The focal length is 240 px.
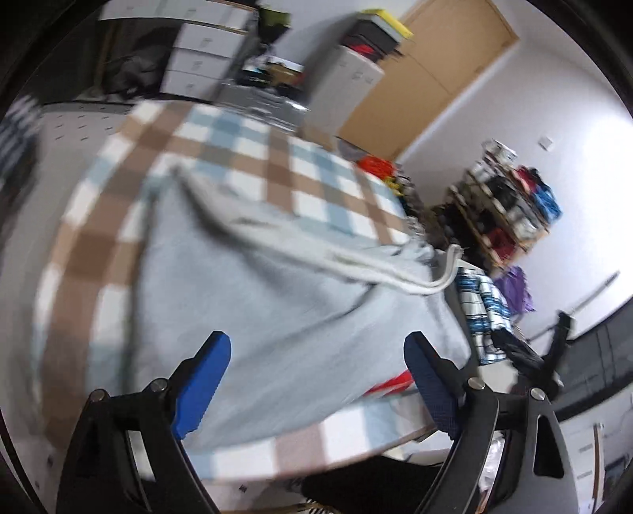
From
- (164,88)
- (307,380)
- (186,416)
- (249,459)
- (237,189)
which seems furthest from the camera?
(164,88)

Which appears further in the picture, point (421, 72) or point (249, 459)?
point (421, 72)

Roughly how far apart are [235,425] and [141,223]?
0.730 ft

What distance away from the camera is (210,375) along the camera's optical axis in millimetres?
84

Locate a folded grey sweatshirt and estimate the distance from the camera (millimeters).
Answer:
(285,316), 249 millimeters

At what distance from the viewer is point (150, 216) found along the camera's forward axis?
0.220 m

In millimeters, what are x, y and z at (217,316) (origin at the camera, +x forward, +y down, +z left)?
(212, 45, 93)

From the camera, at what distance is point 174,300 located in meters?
0.195

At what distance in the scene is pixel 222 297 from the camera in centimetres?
22.3

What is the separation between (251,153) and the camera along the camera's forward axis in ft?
1.210

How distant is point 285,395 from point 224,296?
0.367 feet

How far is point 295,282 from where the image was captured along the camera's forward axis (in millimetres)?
263

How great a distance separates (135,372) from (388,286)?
0.312 m

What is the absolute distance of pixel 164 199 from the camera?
0.216 meters

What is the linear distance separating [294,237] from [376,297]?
131 mm

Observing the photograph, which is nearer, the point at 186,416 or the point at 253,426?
the point at 186,416

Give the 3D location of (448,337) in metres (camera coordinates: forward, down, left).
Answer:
(0.358, 0.116, -0.220)

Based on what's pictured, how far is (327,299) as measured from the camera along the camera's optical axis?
27.1cm
